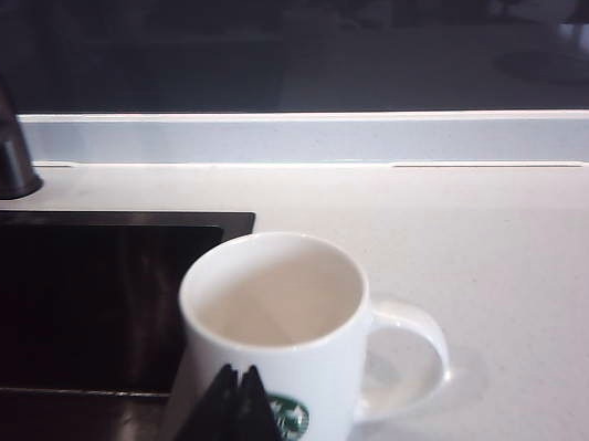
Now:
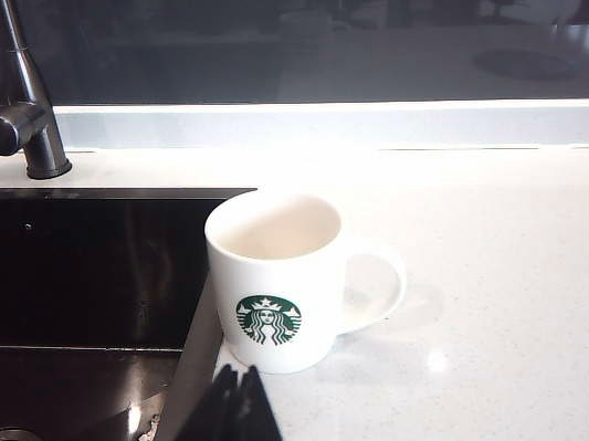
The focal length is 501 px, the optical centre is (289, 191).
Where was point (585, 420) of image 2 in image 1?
out of view
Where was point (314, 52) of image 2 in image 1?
[321, 54]
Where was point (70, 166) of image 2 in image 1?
[40, 183]
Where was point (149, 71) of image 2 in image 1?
[133, 75]
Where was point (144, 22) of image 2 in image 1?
[125, 19]
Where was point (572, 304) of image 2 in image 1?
out of view
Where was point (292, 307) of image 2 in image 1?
[297, 405]
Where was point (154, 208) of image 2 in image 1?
[132, 236]
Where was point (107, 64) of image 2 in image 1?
[85, 67]
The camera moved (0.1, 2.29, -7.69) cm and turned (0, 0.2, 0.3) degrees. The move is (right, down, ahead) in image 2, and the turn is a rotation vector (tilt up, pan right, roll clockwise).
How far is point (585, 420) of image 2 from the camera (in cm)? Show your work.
Same point in image 1: out of view, so can't triangulate
Depth by eye ~ 28.1 cm
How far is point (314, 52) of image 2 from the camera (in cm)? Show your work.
Same point in image 1: (321, 54)
Lens distortion: small
With the camera's turn undone = (321, 54) rotated by (0, -0.2, -0.3) degrees = (319, 54)
Shift in x = 319 - 314 = 5 px, too small to triangulate
Depth by eye ~ 59.5 cm
